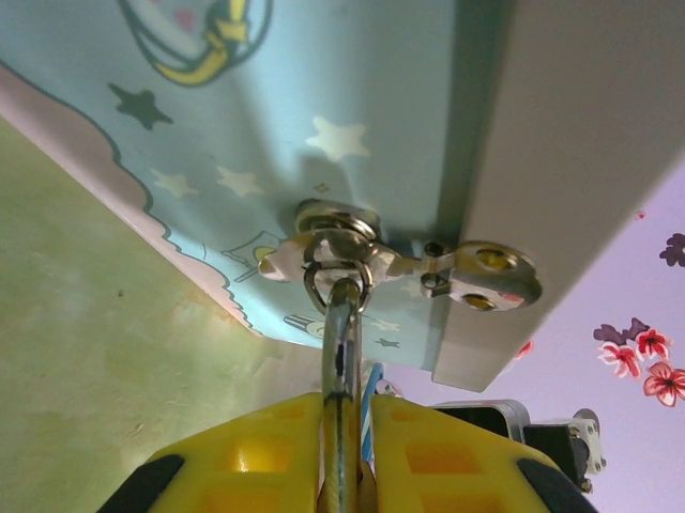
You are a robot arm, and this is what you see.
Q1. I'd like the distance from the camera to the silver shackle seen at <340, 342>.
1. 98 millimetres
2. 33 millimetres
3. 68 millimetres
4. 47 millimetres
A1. 3.

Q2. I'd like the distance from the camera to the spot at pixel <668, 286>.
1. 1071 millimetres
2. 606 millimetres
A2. 2.

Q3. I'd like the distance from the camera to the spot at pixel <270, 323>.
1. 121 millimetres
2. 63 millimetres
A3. 1.

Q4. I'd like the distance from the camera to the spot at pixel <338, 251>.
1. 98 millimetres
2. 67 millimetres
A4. 2.

